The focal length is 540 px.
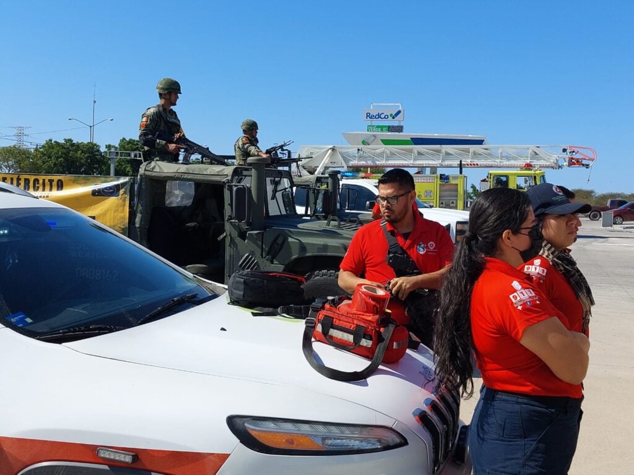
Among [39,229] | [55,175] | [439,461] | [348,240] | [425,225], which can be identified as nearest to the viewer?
[439,461]

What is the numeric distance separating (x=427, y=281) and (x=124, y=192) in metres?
4.25

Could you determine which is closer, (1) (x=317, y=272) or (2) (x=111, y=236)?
(2) (x=111, y=236)

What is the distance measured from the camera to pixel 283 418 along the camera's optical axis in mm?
1718

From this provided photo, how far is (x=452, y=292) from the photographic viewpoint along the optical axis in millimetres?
1914

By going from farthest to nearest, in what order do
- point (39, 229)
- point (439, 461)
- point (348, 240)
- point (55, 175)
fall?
point (55, 175) → point (348, 240) → point (39, 229) → point (439, 461)

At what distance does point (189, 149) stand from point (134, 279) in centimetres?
390

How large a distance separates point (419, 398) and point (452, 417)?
313mm

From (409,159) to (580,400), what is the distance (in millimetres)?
23434

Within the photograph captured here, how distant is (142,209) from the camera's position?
5957mm

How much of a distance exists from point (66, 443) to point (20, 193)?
183 cm

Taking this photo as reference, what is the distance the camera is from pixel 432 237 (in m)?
3.38

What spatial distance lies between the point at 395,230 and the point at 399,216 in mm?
95

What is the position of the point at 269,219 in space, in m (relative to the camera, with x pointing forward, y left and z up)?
(5.96, 0.53, 0.20)

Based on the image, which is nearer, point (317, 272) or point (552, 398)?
point (552, 398)

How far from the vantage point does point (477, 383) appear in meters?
4.64

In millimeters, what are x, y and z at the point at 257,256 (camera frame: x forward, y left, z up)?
(5473, 610, -193)

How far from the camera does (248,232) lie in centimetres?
548

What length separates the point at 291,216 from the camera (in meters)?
6.41

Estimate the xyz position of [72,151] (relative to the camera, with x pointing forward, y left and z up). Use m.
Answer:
(37.88, 17.25, 6.10)

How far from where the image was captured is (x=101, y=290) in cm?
250

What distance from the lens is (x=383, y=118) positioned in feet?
156

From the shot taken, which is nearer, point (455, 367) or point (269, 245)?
point (455, 367)
